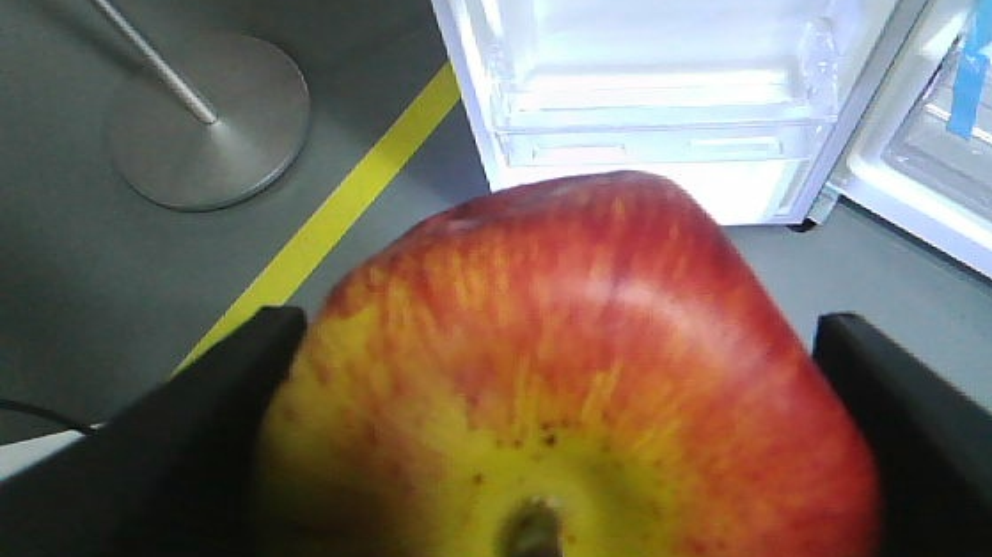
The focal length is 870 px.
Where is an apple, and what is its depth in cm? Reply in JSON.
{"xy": [554, 403], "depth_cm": 8.8}
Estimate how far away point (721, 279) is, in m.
0.096
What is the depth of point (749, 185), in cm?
99.5
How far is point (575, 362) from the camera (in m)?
0.088
